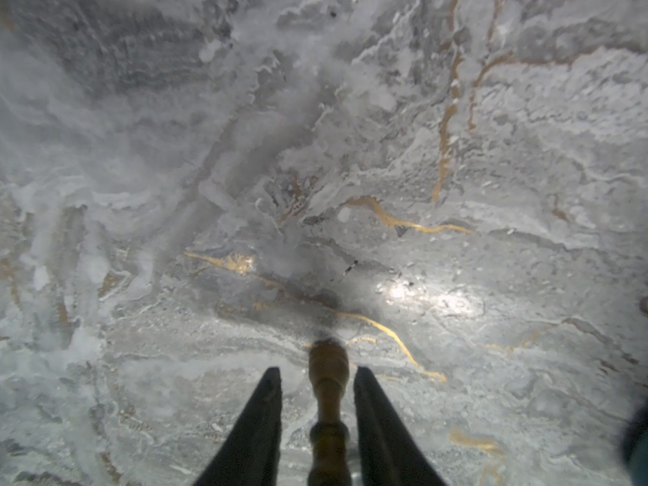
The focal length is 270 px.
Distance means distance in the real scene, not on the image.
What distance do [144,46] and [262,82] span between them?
0.04 metres

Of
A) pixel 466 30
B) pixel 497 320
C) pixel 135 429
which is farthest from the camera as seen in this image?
pixel 135 429

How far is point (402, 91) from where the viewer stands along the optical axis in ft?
0.27

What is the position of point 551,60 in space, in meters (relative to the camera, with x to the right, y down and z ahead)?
(0.066, -0.050, 0.077)

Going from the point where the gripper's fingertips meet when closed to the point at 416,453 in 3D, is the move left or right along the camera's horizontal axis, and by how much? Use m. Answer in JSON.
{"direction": "right", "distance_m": 0.022}

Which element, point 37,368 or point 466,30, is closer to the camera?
point 466,30

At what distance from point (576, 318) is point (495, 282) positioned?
0.119 ft

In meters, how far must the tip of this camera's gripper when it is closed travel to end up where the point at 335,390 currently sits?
0.009

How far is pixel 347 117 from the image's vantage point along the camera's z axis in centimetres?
8.4

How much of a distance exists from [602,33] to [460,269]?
0.07m

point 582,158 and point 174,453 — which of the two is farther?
point 174,453

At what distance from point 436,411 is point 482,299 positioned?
0.06 metres

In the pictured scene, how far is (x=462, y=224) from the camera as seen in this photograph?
0.314 ft

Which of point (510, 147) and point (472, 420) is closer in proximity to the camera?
point (510, 147)

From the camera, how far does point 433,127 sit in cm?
8.5

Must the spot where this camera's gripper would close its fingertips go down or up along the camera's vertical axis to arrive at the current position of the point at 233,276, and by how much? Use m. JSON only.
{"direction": "up", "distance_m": 0.034}

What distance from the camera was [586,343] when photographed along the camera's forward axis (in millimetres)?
112

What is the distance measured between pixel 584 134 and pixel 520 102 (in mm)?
23

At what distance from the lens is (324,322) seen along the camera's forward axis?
0.11 meters

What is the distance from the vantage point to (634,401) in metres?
0.12

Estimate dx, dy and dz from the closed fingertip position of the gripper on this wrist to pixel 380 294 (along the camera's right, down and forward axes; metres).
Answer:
(0.023, -0.028, 0.009)

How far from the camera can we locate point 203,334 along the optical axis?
0.12 metres

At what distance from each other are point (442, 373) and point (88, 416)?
0.17m

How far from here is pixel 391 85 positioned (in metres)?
0.08

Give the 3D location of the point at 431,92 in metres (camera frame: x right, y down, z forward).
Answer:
(0.033, -0.043, 0.081)

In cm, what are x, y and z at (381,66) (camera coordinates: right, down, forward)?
(1.7, -4.9, 7.9)

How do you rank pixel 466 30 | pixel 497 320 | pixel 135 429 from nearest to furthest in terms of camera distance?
pixel 466 30, pixel 497 320, pixel 135 429
